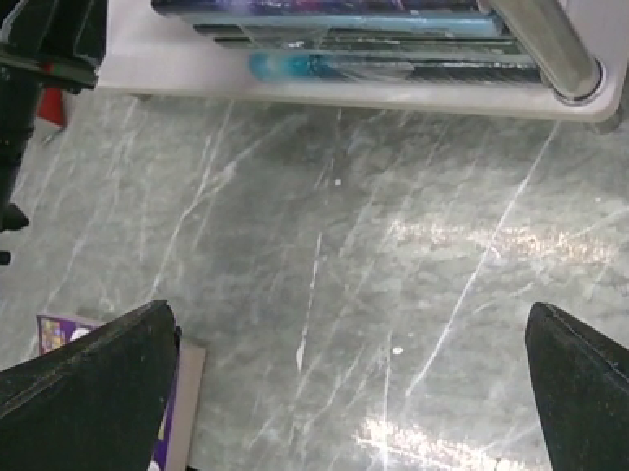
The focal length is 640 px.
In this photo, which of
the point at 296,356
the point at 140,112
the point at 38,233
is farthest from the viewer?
the point at 38,233

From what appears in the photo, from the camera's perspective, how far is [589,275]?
38.4 centimetres

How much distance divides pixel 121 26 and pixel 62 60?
0.250 meters

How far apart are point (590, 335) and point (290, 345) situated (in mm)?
413

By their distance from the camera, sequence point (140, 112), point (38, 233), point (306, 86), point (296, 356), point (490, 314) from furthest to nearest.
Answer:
point (38, 233) > point (140, 112) > point (296, 356) > point (306, 86) > point (490, 314)

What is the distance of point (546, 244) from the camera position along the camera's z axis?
0.403 m

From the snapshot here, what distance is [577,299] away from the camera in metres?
0.386

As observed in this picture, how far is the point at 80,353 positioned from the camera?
0.112 meters

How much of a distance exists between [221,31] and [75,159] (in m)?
0.388

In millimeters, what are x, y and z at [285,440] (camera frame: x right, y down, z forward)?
(-22, 161, 504)

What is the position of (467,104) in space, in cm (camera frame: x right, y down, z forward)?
(9.3, -8.0, 38.4)

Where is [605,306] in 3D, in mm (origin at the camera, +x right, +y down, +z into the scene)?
(178, 43, 376)

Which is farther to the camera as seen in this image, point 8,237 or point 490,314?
point 8,237

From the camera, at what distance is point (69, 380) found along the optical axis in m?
0.102

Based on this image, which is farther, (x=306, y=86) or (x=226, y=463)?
(x=226, y=463)

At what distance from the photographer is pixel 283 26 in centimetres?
35.5

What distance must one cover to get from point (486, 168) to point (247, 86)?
0.192 meters

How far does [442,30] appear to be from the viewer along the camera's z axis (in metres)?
0.296

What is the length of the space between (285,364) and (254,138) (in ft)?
0.657

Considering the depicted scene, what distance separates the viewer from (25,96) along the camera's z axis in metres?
0.392

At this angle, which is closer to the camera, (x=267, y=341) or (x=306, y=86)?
(x=306, y=86)

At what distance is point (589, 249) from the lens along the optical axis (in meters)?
0.387

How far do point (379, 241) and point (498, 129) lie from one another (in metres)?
0.119
